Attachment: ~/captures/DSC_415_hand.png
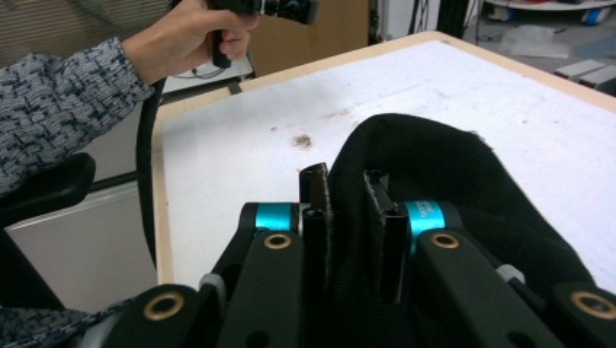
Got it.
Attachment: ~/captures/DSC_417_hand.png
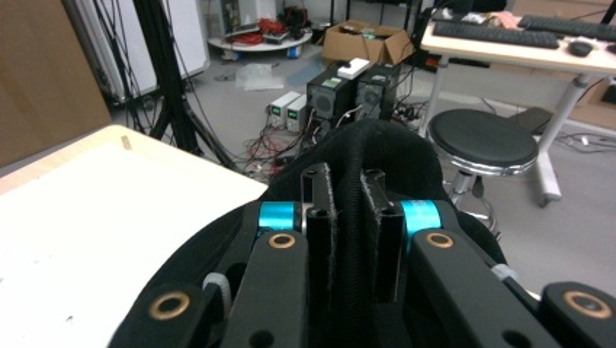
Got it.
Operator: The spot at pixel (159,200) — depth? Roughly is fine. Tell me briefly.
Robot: Around 20 inches.
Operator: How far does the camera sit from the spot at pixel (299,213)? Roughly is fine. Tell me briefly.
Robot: It's 3 inches away.
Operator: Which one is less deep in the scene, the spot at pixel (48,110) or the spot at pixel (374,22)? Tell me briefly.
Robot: The spot at pixel (48,110) is the nearer one.
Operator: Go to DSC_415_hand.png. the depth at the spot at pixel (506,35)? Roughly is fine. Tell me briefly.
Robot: Roughly 85 inches.
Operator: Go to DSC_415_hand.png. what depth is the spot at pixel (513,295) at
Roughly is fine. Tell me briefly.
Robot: It's 2 inches away.
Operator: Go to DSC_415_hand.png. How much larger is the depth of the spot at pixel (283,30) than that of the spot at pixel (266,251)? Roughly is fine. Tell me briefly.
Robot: By about 65 inches.
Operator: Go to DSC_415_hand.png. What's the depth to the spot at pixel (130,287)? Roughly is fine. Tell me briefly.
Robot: About 43 inches from the camera.
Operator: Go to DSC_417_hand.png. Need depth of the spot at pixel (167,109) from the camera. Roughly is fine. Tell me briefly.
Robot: 57 inches, roughly.
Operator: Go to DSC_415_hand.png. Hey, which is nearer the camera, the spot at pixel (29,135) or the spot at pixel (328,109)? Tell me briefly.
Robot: The spot at pixel (29,135) is nearer.
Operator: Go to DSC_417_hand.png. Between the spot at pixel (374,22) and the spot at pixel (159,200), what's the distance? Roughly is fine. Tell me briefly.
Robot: Somewhere around 121 inches.
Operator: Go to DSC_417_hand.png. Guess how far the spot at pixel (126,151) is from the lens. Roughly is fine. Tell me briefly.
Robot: Depth: 24 inches.
